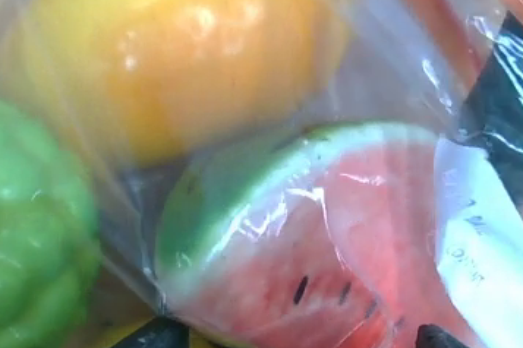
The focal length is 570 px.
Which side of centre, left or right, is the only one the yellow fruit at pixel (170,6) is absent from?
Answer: Right
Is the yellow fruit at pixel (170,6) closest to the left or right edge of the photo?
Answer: Left
